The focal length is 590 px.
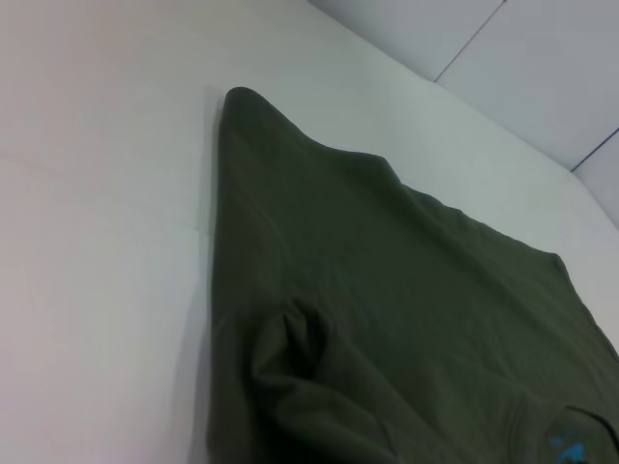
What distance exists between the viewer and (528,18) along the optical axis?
89.6cm

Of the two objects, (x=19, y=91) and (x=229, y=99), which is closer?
(x=19, y=91)

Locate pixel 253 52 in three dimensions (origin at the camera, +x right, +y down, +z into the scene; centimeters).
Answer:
(-4.8, -17.8, 57.3)

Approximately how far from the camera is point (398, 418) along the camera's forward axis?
32.2 centimetres

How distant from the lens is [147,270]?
291 millimetres

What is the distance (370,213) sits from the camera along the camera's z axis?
480mm

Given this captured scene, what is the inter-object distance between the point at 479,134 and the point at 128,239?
70.9cm

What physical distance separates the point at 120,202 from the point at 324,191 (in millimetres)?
182

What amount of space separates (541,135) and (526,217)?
379 mm

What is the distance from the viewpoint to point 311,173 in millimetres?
461

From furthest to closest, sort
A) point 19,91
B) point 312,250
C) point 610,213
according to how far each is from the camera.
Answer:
1. point 610,213
2. point 312,250
3. point 19,91

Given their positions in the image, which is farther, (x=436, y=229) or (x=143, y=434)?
(x=436, y=229)

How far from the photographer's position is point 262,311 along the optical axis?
31.5cm

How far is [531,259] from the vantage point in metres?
0.634

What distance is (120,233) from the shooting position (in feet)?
0.975

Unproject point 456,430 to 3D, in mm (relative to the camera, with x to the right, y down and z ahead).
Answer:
(90, 115, 349)

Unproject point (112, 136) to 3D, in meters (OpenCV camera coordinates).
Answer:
(-0.112, -0.058, 0.349)

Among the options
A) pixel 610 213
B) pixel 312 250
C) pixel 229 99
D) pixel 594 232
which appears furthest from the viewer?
pixel 610 213

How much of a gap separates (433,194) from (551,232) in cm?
25.0

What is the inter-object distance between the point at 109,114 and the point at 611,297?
0.637 meters

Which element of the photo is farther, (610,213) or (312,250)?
(610,213)

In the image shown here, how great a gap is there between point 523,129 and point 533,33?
179mm

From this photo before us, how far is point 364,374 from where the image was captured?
0.322 meters
